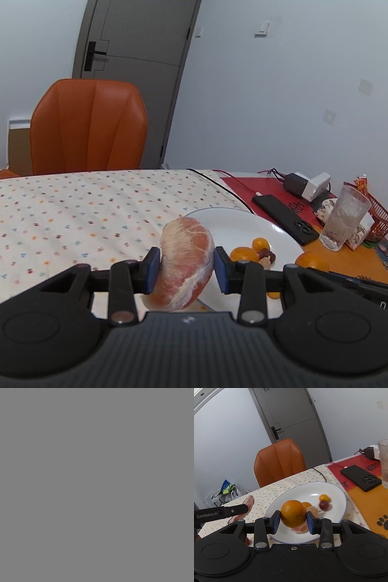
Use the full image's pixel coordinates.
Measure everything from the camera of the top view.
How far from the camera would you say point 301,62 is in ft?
2.54

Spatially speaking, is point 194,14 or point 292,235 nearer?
point 292,235

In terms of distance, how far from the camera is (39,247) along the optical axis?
23.7cm

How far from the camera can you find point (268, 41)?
90.7 cm

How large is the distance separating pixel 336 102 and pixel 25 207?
0.99m

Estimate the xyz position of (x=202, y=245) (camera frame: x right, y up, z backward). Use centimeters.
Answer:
(0.5, -3.3, -14.0)

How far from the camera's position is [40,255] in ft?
0.75

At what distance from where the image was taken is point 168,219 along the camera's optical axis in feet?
1.20

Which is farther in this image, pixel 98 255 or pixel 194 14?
pixel 194 14

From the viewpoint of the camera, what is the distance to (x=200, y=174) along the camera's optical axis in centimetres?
53.7

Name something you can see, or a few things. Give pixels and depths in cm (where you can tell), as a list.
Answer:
- orange chair (89,126): 81.9 cm
- dotted cloth (42,215): 28.9 cm
- large peeled pink pomelo segment (186,263): 12.9 cm
- whole orange (312,261): 18.2 cm
- charger block (310,185): 53.1 cm
- red basket (379,215)

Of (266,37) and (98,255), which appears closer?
(98,255)

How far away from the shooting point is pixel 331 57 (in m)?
0.65

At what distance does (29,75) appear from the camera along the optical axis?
3.675 ft

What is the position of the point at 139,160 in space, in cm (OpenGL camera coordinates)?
(-21.9, 13.4, -86.6)

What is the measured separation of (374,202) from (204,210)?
624mm

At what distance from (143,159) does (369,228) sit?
187.7 centimetres

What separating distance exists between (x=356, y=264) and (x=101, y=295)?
48.9 cm
